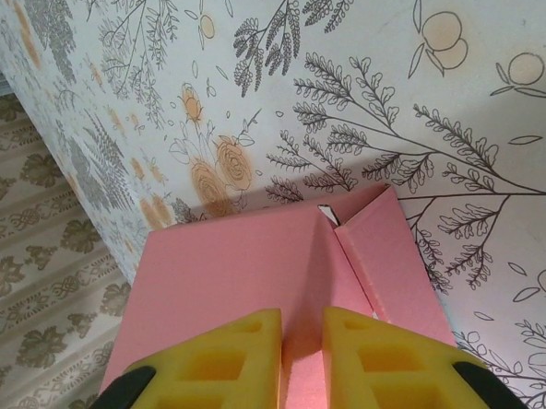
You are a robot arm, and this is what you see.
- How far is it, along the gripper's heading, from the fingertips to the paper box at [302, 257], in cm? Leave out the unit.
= 1.8
